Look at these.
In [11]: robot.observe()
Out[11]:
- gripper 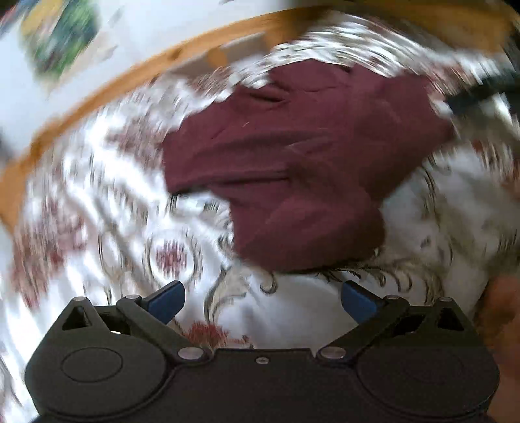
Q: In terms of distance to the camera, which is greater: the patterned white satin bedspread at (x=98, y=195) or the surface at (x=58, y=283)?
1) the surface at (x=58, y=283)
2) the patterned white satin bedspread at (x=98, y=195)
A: 2
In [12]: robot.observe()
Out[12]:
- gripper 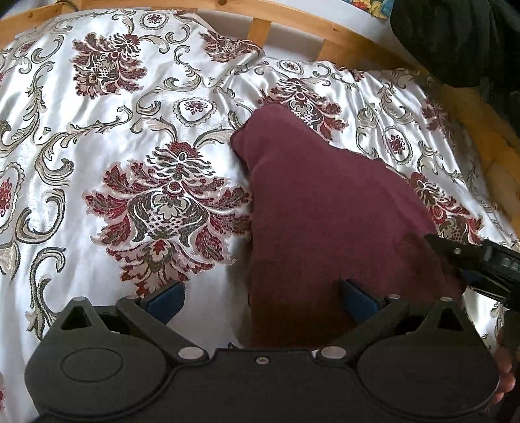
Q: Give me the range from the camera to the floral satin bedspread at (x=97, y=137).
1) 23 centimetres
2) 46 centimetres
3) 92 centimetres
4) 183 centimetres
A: 1
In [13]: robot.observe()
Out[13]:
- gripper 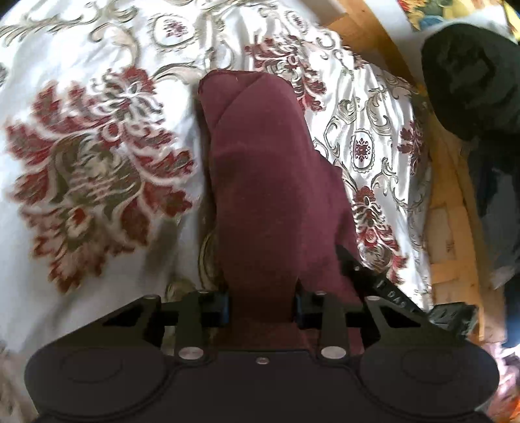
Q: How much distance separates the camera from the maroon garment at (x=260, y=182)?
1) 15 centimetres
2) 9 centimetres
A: 1
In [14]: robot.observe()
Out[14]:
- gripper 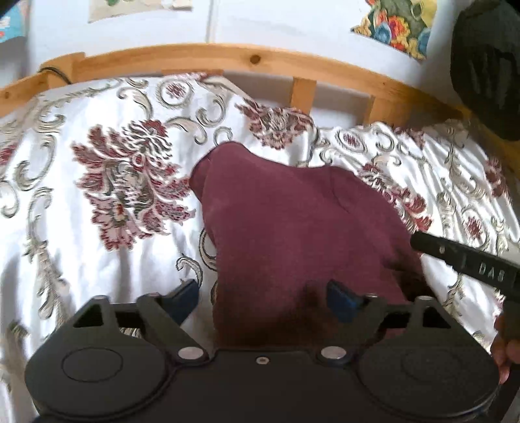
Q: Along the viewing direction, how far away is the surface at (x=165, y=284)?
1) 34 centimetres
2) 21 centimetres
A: 2
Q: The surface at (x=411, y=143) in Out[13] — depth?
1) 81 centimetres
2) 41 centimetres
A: 2
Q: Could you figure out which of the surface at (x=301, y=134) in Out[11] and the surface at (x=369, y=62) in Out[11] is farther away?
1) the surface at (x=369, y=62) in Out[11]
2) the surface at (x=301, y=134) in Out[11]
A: 1
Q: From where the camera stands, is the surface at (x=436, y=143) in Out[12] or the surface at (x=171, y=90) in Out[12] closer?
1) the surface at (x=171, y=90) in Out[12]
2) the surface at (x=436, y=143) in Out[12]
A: 1
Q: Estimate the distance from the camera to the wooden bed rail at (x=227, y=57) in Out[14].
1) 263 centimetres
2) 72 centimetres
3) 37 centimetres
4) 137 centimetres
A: 3
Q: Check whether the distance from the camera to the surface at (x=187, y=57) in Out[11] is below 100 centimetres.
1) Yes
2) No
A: 1
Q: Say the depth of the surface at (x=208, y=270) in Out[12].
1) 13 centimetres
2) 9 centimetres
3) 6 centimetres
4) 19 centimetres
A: 4
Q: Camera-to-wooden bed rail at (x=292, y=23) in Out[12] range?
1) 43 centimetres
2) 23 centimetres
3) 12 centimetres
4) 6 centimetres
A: 1
